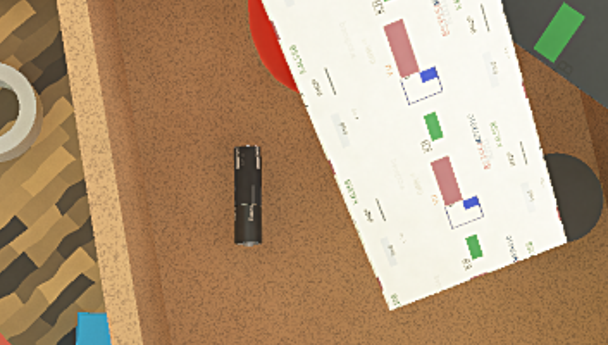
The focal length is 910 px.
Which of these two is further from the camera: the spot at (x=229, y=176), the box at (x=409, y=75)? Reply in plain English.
The spot at (x=229, y=176) sits farther back.
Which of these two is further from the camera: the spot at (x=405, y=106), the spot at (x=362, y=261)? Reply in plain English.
The spot at (x=362, y=261) sits farther back.
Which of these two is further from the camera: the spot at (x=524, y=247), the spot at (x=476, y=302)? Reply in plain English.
The spot at (x=476, y=302) sits farther back.
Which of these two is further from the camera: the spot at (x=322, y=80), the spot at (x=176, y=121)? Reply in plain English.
The spot at (x=176, y=121) sits farther back.
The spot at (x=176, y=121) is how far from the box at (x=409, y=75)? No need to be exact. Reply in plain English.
~0.21 metres
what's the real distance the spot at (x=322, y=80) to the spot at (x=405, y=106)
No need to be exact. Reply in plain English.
Looks like 0.03 metres.
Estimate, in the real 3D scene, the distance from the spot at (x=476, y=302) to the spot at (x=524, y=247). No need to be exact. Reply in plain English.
Just about 0.16 metres.
